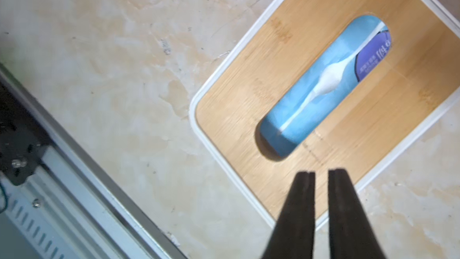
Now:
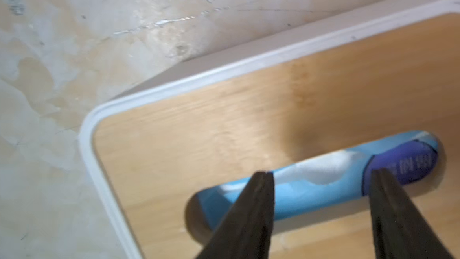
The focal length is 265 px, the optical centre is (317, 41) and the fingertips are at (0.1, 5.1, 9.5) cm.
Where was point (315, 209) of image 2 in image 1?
[333, 109]
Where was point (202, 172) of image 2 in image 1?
[254, 111]
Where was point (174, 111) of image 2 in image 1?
[227, 81]
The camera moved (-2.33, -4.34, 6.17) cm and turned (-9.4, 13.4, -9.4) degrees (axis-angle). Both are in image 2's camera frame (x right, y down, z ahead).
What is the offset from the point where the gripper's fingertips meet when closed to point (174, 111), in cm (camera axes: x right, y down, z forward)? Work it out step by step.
Same point in image 1: (227, 81)
Lens distortion: small
Corrected for the turn = (227, 81) rotated by (9.4, -13.4, 9.4) degrees = (149, 17)
Parallax in y = 17 − 111 = -94 px
Pixels from centre = 17 − 41 = -24 px
Depth = (focal length × move down − pixels from centre × move ahead) / parallax = (265 × (-4.34) − (-24) × 6.17) / (-94) = (-1150.1 − (-148.08)) / (-94) = -1002.02 / (-94) = 10.7 cm
Right of the camera ≈ -5.8 cm
Down from the camera ≈ 2.6 cm
From the fingertips = (right, down, depth) − fingertips = (-5.8, 2.6, 10.7) − (0.1, 5.1, 9.5) = (-5.9, -2.5, 1.2) cm
If I closed now, would that point be between the fingertips? no
